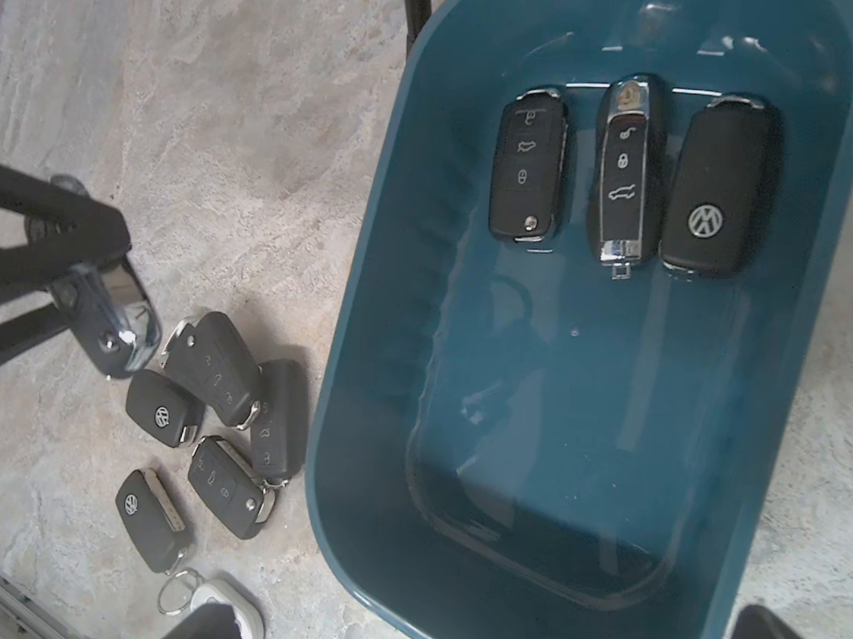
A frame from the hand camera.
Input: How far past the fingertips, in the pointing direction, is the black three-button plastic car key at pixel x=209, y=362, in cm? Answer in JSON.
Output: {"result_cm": 20.6}
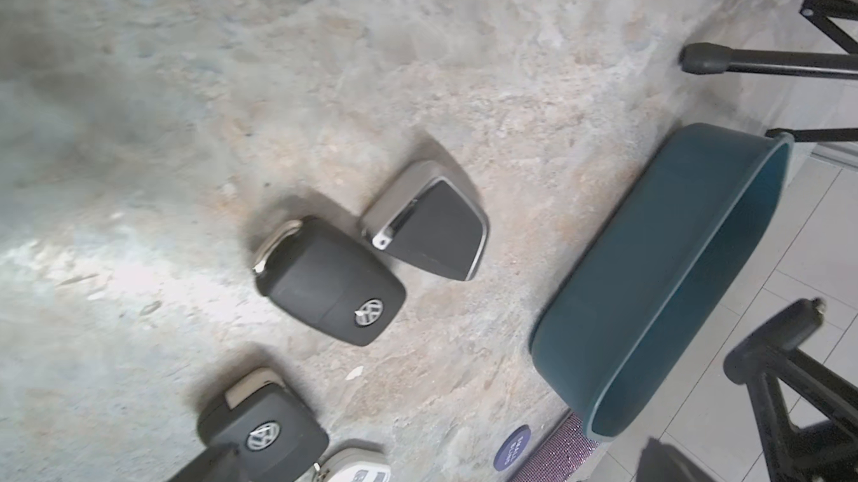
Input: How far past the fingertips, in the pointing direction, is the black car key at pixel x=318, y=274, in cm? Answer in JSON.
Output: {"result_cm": 6.2}
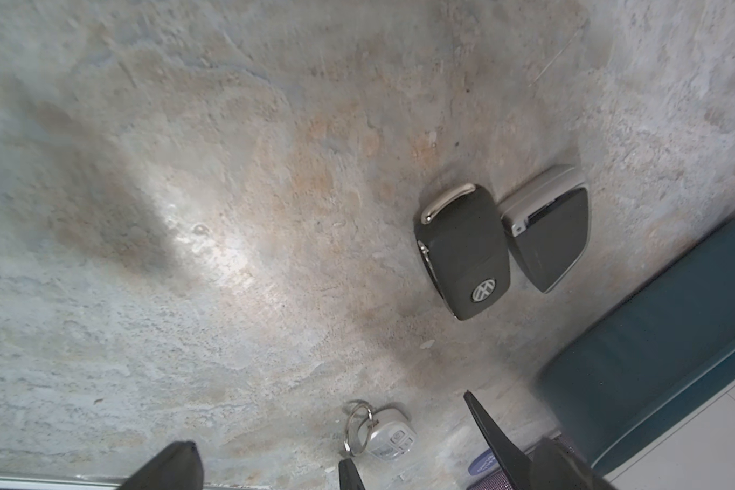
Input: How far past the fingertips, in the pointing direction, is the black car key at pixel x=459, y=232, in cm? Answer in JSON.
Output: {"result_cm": 5.9}
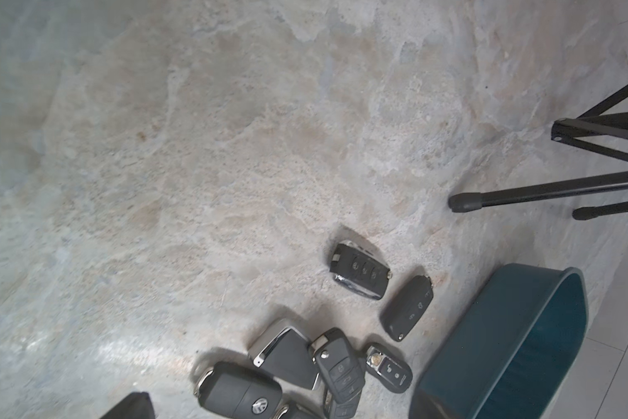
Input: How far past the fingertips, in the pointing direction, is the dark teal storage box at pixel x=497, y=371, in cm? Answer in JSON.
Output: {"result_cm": 13.0}
